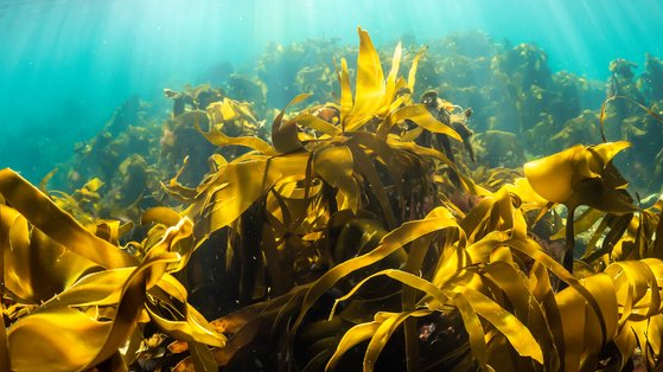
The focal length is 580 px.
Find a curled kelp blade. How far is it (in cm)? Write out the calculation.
Position in the image: (581, 178)
Opposite edges: (524, 172), (623, 183)
Size in pixels = sqrt((623 - 524)^2 + (183 - 172)^2) = 100 px
Physical size ≈ 25.0 cm
Distance from the camera = focal length * physical size / size in pixels = 580 * 25.0 / 100 = 145.0 cm
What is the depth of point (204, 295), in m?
1.760
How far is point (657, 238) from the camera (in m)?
1.515
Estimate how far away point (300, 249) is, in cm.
166.2
